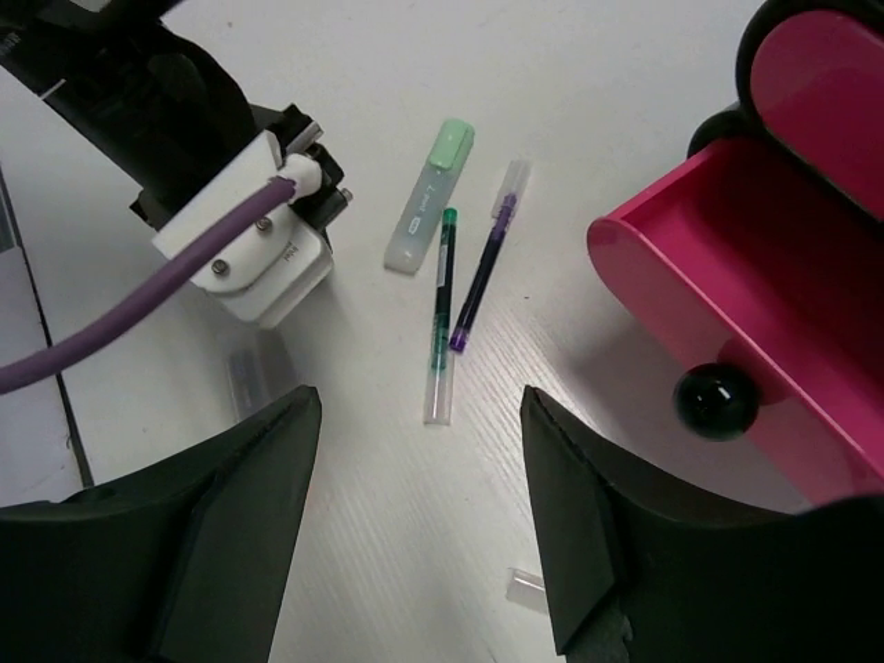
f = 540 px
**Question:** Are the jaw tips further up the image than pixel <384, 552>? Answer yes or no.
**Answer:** yes

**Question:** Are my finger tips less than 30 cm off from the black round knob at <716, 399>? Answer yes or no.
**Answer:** yes

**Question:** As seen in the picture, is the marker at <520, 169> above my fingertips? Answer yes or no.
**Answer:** yes

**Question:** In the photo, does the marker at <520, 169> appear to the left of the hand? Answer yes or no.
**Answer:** no

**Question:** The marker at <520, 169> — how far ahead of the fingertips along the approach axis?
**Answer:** ~24.4 cm

